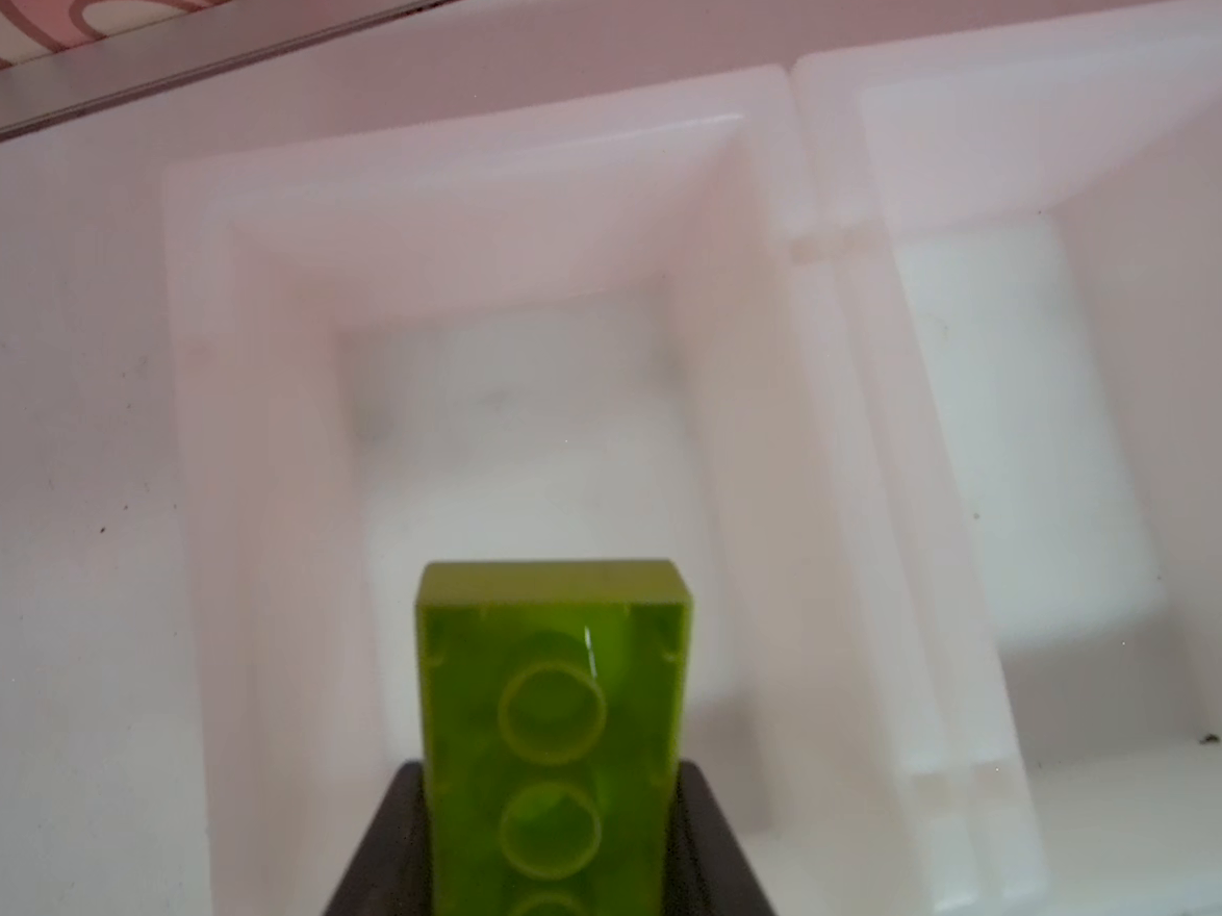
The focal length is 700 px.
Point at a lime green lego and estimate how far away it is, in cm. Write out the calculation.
Location: (552, 646)
Edge pixels: (428, 804), (669, 804)
Span in the image = 669 - 428 = 241 px
Actual span: about 2.8 cm
Depth = focal length * actual span / span in the image = 700 * 2.8 / 241 = 8.1 cm
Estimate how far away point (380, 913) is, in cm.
7.1
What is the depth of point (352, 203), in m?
0.136
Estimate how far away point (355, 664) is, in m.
0.172
